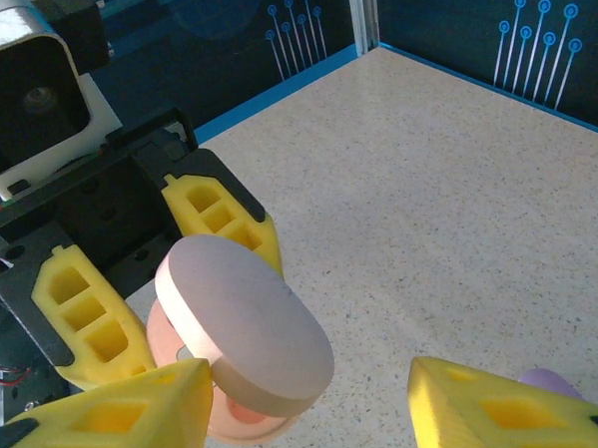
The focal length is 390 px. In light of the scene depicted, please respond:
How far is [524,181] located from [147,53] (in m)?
0.620

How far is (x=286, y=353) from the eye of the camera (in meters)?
0.098

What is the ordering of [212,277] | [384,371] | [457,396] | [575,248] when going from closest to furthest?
[457,396]
[212,277]
[384,371]
[575,248]

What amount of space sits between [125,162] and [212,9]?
0.642 metres

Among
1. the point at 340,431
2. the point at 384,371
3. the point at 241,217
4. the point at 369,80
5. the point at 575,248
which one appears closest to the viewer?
the point at 241,217

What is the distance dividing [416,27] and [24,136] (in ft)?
2.546

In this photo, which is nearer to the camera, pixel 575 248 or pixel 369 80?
pixel 575 248

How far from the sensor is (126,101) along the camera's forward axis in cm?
69.4

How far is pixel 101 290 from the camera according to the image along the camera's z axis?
0.407ft

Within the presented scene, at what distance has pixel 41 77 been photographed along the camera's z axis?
10.5 cm

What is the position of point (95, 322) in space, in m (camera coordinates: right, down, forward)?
(-0.063, 0.031, 0.120)

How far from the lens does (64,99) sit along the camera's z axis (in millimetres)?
115

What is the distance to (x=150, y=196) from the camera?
0.550 ft

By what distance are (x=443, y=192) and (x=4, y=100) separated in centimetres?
48.7

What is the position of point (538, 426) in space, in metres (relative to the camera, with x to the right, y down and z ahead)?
(0.041, 0.035, 0.065)

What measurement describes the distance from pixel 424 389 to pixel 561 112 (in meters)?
0.645

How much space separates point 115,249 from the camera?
0.169 meters

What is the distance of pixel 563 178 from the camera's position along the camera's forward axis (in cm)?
47.8

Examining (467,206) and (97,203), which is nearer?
(97,203)

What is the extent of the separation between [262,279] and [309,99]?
674mm

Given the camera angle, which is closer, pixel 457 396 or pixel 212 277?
pixel 457 396

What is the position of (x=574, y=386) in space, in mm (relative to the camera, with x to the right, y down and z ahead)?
(238, 141, 328)

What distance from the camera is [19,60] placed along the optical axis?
0.317 ft
